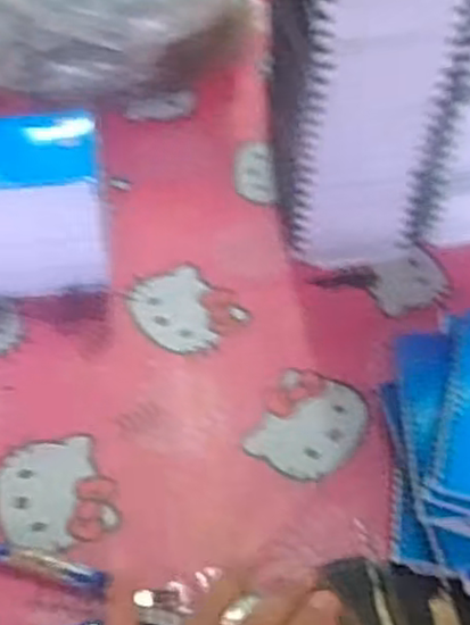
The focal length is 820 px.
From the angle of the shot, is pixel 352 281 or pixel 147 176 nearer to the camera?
pixel 352 281

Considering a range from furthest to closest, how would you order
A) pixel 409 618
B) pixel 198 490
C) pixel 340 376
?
pixel 340 376 > pixel 198 490 > pixel 409 618

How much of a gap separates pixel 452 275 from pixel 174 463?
263mm

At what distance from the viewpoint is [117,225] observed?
66.3 centimetres

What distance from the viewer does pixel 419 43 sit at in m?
0.501

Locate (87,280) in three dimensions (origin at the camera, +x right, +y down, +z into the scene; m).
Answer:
(-0.109, -0.024, 0.605)

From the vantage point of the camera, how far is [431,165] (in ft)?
1.926

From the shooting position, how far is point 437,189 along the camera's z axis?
603 mm

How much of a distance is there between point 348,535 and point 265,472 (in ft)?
0.222

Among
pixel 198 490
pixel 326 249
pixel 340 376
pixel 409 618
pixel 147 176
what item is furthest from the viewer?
pixel 147 176

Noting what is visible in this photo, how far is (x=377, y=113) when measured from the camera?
0.541 m

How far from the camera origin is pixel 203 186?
0.697 meters

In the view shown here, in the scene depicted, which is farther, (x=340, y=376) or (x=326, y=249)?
(x=326, y=249)

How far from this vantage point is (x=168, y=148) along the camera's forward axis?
2.406ft

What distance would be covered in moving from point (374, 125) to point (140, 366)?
0.231m

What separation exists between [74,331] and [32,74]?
9.59 inches

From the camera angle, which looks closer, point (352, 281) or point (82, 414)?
point (82, 414)

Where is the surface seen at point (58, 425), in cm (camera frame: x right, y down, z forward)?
(-11.8, 7.6, 54.8)

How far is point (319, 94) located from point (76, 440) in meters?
0.273

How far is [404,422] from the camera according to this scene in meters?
0.504

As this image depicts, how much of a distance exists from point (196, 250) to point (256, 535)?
243 mm

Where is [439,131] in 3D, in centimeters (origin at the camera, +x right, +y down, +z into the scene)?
(14.1, -12.4, 56.4)

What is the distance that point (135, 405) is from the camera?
55.9cm
